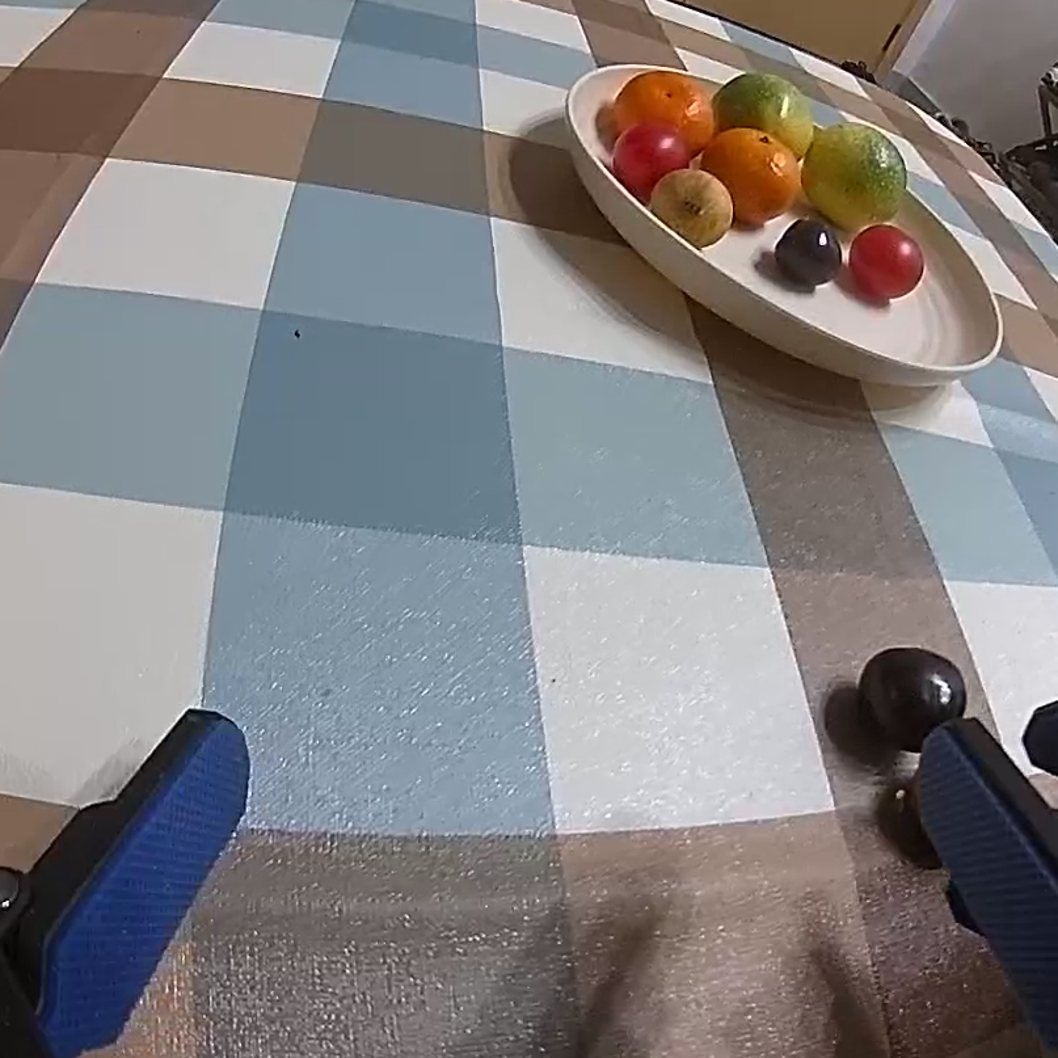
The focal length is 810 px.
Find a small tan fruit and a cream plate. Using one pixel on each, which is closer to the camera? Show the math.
Small tan fruit: at (695, 206), depth ≈ 26.6 cm
Cream plate: at (943, 329), depth ≈ 32.3 cm
Depths: 26.6 < 32.3
Answer: small tan fruit
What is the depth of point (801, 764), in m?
0.172
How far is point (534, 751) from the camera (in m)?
0.153
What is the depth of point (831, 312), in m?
0.298
